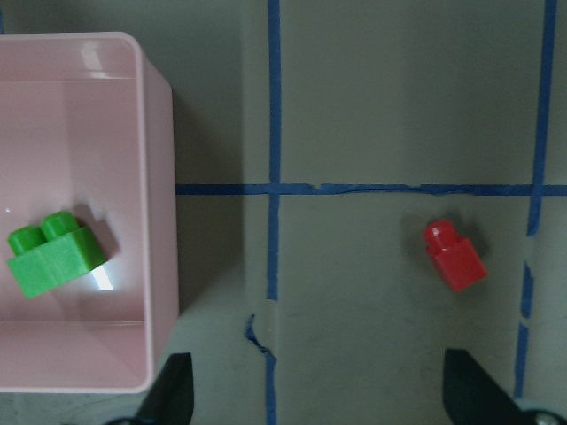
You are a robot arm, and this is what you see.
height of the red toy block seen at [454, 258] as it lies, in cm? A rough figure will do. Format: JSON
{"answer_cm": 3}

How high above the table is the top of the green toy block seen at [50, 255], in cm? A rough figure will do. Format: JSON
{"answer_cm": 4}

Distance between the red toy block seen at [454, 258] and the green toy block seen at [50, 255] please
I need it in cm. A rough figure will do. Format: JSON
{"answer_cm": 34}

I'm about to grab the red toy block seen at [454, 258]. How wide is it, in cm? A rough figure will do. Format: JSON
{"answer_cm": 4}

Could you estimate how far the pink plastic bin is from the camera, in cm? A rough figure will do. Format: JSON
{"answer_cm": 36}

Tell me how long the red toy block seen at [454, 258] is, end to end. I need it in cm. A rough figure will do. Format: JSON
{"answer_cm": 6}

